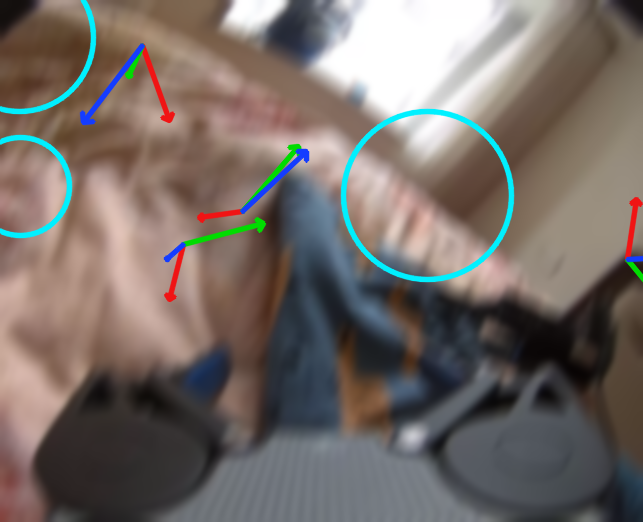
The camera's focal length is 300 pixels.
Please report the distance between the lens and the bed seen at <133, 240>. 0.142 m
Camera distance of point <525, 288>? 0.689 m
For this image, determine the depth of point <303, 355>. 0.145 m
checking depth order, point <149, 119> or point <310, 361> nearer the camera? point <310, 361>
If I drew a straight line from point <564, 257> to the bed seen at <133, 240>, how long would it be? 1.632 m
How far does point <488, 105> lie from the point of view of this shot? 1.285 m
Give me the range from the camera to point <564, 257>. 1.131 m
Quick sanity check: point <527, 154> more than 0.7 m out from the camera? yes
